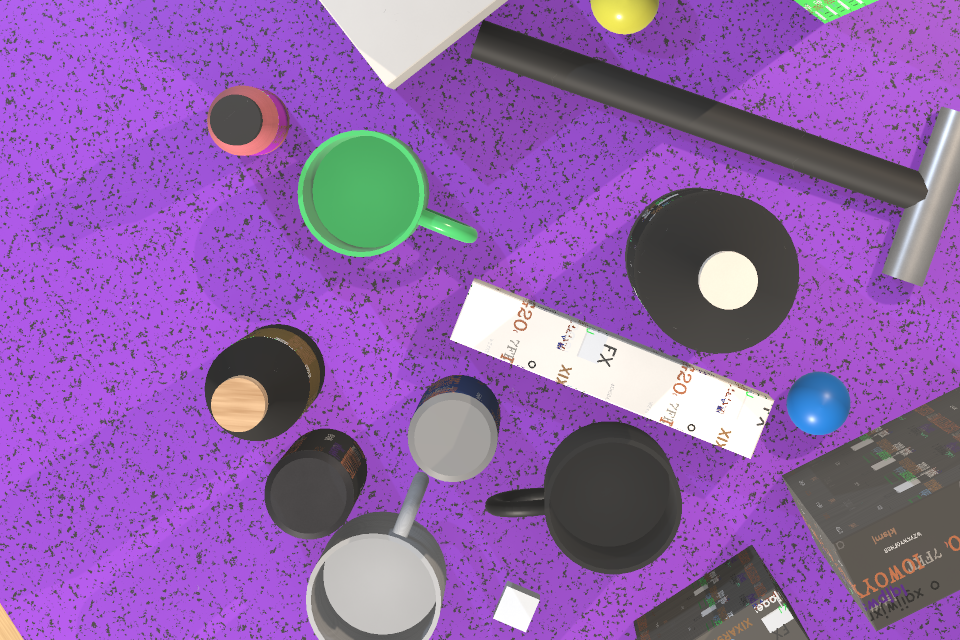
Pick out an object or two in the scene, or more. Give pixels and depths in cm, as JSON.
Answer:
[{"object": "mug", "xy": [379, 577], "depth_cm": 173.3}, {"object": "bottle", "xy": [712, 269], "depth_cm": 140.9}]

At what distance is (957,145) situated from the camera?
1686 mm

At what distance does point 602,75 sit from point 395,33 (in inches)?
5.63

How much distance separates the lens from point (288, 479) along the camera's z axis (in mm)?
1599

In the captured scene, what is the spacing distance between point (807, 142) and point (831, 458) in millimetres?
197

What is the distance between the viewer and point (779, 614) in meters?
1.56

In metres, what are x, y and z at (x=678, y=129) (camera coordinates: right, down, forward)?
(0.124, -0.119, 1.701)

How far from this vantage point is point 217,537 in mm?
1738

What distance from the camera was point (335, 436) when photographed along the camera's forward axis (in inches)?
66.67

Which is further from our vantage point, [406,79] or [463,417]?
[406,79]

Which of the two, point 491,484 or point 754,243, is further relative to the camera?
point 491,484

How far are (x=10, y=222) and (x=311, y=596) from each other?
1.029 feet

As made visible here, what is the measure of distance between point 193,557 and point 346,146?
0.28 meters

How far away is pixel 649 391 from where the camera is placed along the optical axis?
5.515 feet

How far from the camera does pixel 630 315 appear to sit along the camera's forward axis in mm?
1723

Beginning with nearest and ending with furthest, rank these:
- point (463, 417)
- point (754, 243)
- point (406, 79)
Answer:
point (754, 243)
point (463, 417)
point (406, 79)

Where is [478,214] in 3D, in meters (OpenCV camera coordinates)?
(-0.001, -0.067, 1.721)

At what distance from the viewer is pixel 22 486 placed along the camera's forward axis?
1738 millimetres
